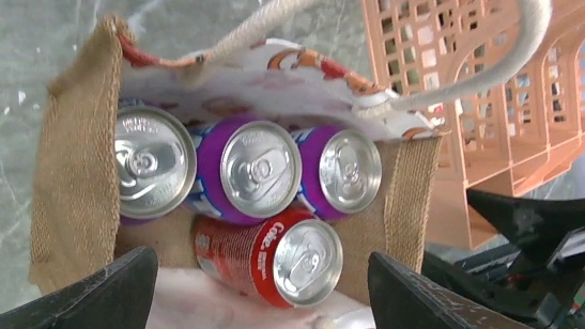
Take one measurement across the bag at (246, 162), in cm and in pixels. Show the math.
Actual size ~ 25.7 cm
Endpoints: (48, 87), (423, 230)
Apparent size = sqrt((423 - 48)**2 + (230 - 87)**2) = 401 px
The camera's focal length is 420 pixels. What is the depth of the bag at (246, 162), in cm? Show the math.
Depth = focal length * actual size / apparent size = 420 * 25.7 / 401 = 26.9 cm
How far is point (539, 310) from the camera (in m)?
0.279
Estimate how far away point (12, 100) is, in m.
0.268
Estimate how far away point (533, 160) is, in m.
0.471
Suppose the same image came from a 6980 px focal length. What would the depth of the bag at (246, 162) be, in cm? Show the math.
Depth = focal length * actual size / apparent size = 6980 * 25.7 / 401 = 447.3 cm
